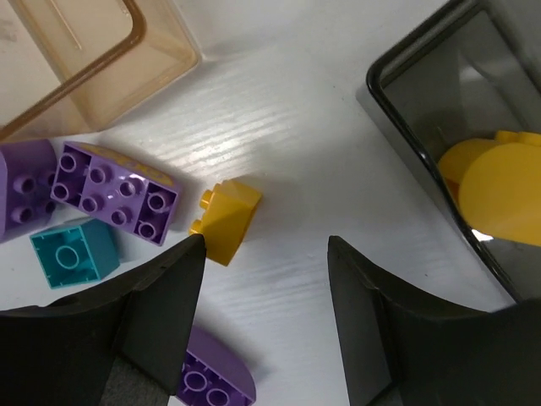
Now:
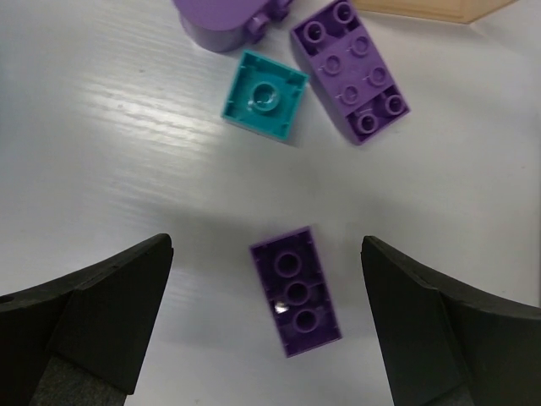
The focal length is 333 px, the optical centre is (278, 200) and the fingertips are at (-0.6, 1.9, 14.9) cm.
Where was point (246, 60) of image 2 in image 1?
[36, 242]
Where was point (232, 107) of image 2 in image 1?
[54, 277]
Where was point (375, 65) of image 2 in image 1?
[120, 182]
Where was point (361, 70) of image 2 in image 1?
[114, 192]
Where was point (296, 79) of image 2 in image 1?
[76, 232]
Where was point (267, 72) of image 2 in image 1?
[57, 239]
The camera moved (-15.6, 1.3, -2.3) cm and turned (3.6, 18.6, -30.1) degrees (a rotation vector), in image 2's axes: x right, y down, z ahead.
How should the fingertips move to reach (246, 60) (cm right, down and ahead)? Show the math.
In image 1: (36, 242)
Lens distortion: small
Without the rotation = (36, 242) rotated by (-3.6, -18.6, 30.1) degrees = (-172, 71)
Shift in x = -172 - 246 = -418 px
Pixels from centre = -172 - 278 = -450 px
Depth = (focal length * move right - pixels from centre * move ahead) / shift = (333 * (-15.6) - (-450) * (-2.3)) / (-418) = (-5194.8 - 1035) / (-418) = -6229.8 / (-418) = 14.9 cm
Right of the camera = (x - centre x) * depth / focal length = (246 - 278) * 14.9 / 333 = -1.4 cm
Down from the camera = (y - centre y) * depth / focal length = (60 - 200) * 14.9 / 333 = -6.3 cm
Offset = (right, down, depth) - fingertips = (-1.4, -6.3, 14.9) - (-0.6, 1.9, 14.9) = (-0.8, -8.2, 0.0) cm
Between the fingers? no
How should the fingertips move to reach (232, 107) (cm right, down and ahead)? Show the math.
In image 1: (54, 277)
Lens distortion: small
Without the rotation = (54, 277) rotated by (-3.6, -18.6, 30.1) degrees = (-175, 125)
Shift in x = -175 - 232 = -407 px
Pixels from centre = -175 - 278 = -453 px
Depth = (focal length * move right - pixels from centre * move ahead) / shift = (333 * (-15.6) - (-453) * (-2.3)) / (-407) = (-5194.8 - 1041.9) / (-407) = -6236.7 / (-407) = 15.3 cm
Right of the camera = (x - centre x) * depth / focal length = (232 - 278) * 15.3 / 333 = -2.1 cm
Down from the camera = (y - centre y) * depth / focal length = (107 - 200) * 15.3 / 333 = -4.3 cm
Offset = (right, down, depth) - fingertips = (-2.1, -4.3, 15.3) - (-0.6, 1.9, 14.9) = (-1.5, -6.2, 0.4) cm
Between the fingers? no
